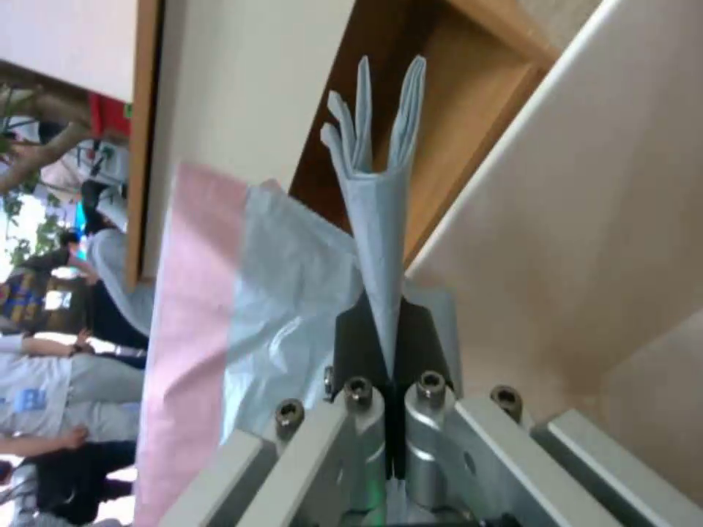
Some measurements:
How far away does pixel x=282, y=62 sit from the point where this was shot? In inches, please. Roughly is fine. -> 14
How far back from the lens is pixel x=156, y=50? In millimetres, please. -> 310
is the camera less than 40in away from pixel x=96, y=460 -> No
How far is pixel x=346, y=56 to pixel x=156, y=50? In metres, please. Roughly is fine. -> 0.44
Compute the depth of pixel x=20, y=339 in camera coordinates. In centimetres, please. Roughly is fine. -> 185
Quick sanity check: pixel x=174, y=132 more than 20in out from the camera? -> No
